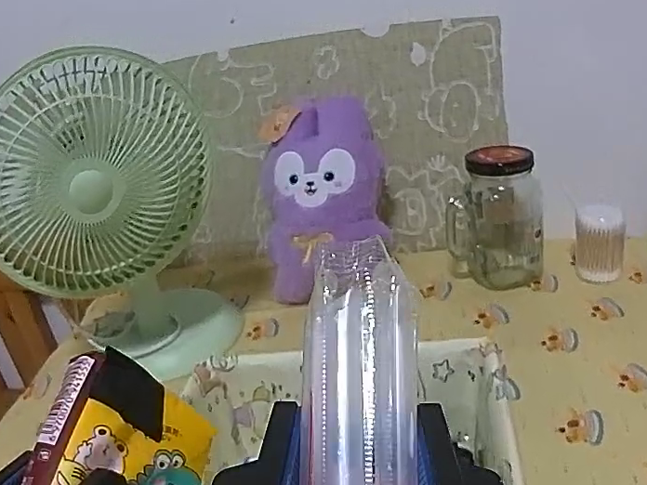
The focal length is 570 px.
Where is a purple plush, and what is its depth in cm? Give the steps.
Location: (321, 174)
Opposite edges: (269, 205), (380, 193)
Size in pixels = √((380 - 269)² + (205 - 193)²) = 112 px
Physical size ≈ 12.1 cm
Distance from the camera = focal length · physical size / size in pixels = 570 · 12.1 / 112 = 61.6 cm
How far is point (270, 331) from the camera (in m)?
0.597
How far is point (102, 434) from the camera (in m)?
0.142
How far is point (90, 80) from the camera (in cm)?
39.3
